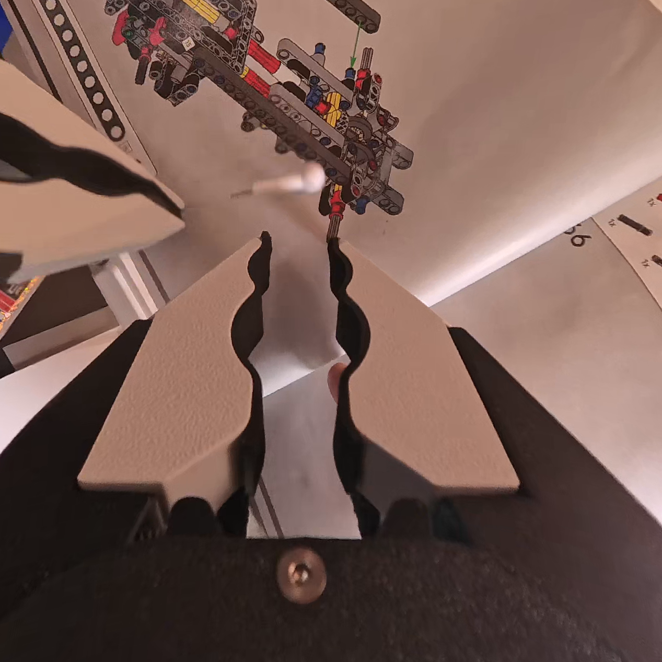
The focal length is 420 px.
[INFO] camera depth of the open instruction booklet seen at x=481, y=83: 128 millimeters
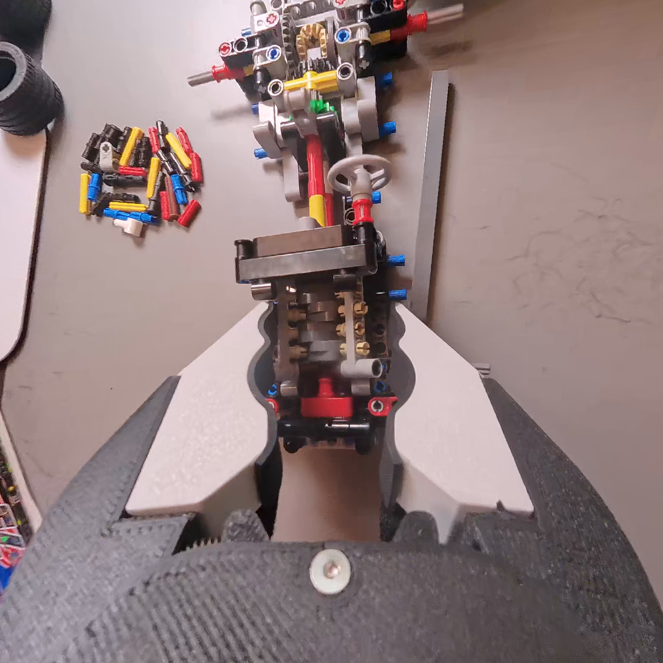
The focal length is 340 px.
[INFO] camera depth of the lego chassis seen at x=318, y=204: 151 millimeters
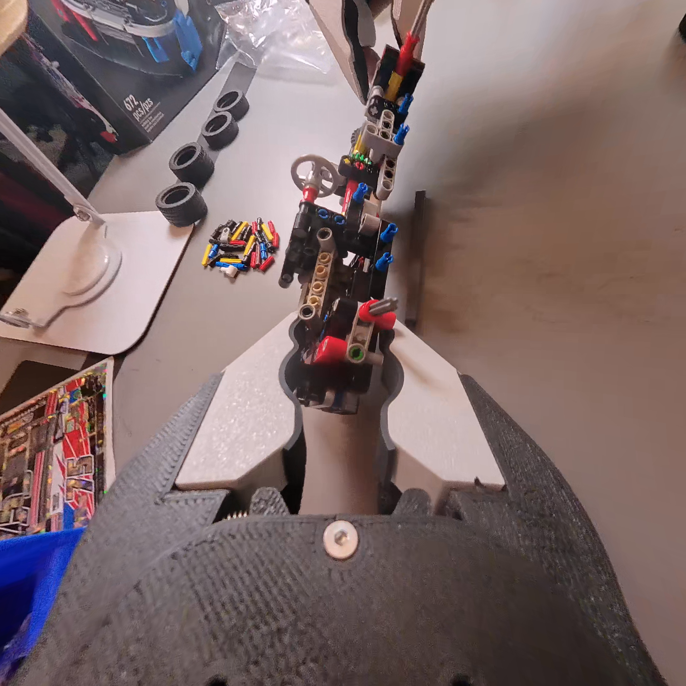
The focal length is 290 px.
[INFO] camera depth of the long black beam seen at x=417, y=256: 221 millimeters
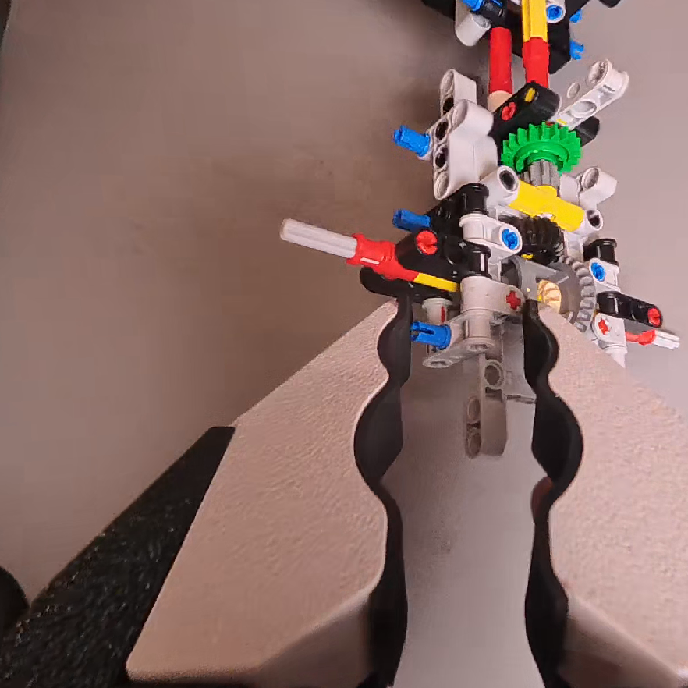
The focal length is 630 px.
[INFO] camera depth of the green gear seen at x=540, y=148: 157 millimeters
